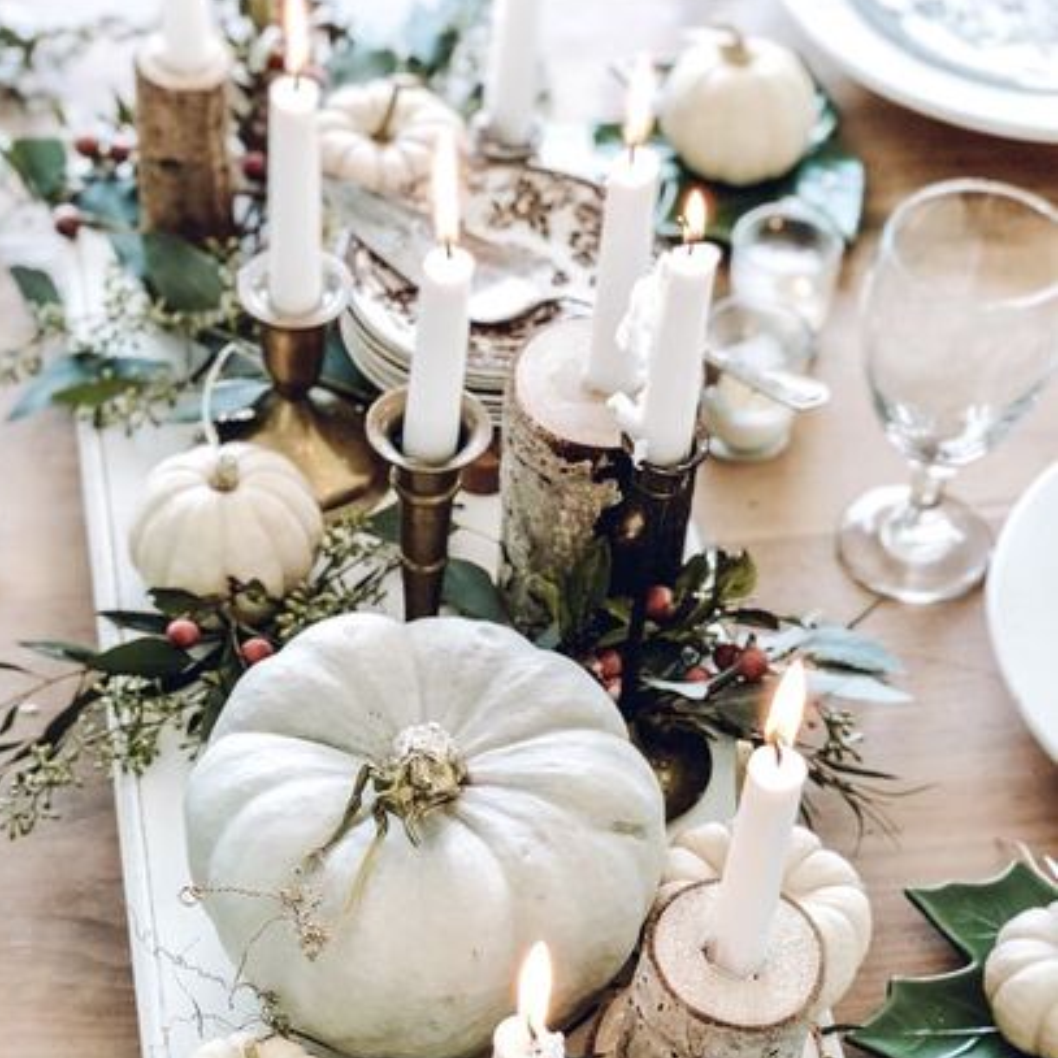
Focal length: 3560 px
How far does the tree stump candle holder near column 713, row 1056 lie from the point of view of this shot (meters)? 1.33 m.
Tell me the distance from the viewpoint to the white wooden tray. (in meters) 1.47 m.
